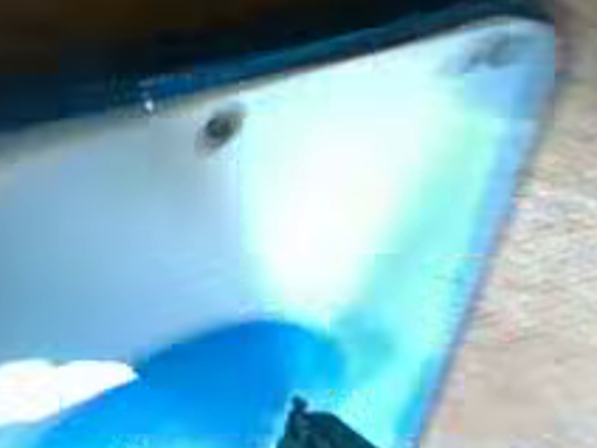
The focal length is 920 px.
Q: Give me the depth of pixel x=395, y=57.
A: 3 inches, roughly.
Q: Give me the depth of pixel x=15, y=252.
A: 3 inches, roughly.
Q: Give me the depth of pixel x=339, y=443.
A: 4 inches, roughly.
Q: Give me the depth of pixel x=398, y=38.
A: 3 inches, roughly.
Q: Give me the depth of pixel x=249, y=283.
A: 4 inches, roughly.
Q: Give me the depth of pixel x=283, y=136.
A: 3 inches, roughly.
